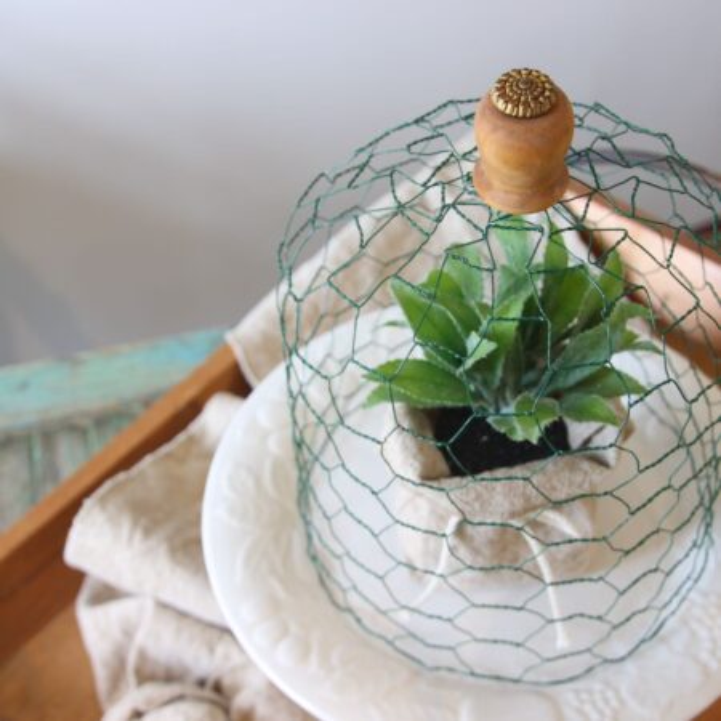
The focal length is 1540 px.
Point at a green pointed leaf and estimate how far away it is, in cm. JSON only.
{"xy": [417, 385], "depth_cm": 59.7}
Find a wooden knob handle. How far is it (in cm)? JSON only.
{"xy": [523, 143], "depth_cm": 49.4}
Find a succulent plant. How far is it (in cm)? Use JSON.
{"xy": [515, 335], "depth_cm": 59.2}
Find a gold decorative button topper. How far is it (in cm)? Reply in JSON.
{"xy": [524, 93], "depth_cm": 49.4}
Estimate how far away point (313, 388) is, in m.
0.727
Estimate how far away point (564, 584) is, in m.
0.627
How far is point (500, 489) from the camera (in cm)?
60.4
